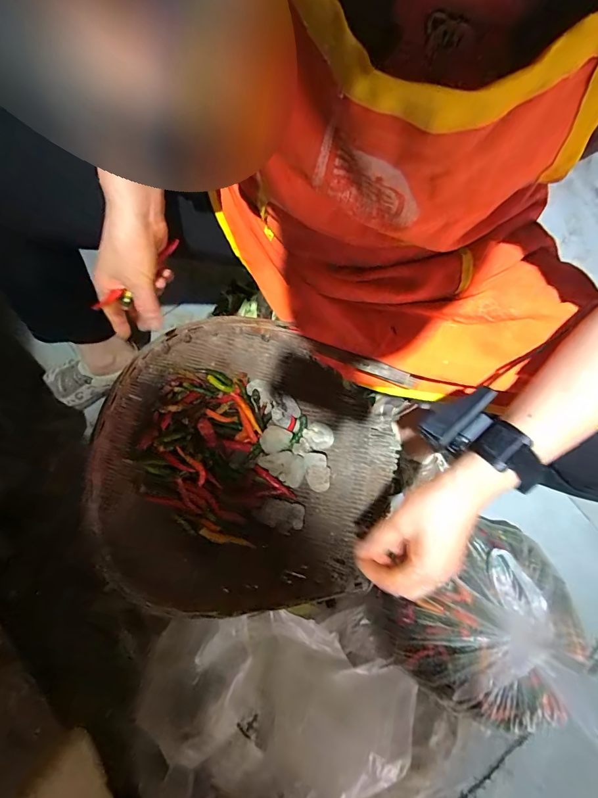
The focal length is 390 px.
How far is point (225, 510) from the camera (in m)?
0.420
